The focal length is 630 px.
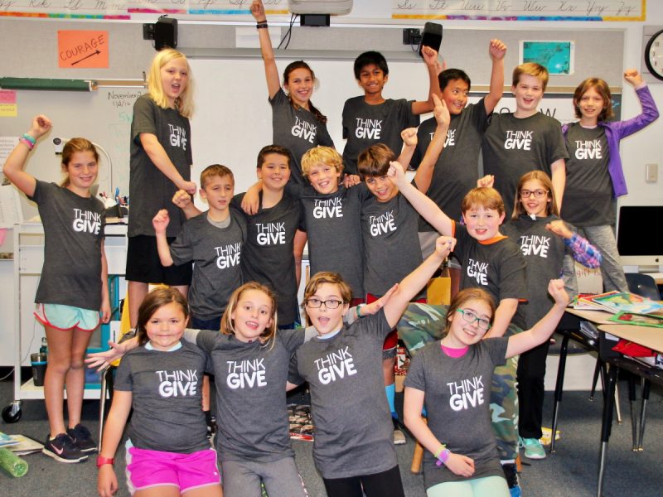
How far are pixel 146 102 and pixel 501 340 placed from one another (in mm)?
1982

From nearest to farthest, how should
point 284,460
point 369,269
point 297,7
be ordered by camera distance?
point 284,460
point 369,269
point 297,7

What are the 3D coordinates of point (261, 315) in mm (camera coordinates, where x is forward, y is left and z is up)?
(2357, 262, -249)

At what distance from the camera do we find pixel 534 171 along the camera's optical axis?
298 centimetres

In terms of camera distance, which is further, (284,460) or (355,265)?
(355,265)

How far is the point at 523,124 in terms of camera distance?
339 cm

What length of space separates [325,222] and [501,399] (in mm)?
1102

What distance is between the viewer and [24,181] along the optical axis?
301 centimetres

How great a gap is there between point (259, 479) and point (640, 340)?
4.93 ft

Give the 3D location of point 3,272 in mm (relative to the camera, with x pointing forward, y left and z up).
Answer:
(4477, 2327, -168)

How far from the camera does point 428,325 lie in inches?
107

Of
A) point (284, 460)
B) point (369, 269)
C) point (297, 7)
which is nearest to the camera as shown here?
point (284, 460)

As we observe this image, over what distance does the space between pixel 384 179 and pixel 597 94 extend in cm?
145

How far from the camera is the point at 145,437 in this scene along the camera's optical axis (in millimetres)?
2312

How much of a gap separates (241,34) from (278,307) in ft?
7.27

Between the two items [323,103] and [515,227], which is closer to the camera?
[515,227]

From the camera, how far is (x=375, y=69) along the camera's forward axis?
358cm

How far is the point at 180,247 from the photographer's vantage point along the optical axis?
293cm

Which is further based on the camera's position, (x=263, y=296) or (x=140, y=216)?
(x=140, y=216)

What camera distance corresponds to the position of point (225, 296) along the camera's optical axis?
292 cm

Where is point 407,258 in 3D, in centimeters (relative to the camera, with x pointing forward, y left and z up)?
(287, -35, -5)

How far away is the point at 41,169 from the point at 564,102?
144 inches

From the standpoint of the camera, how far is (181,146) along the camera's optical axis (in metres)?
3.16
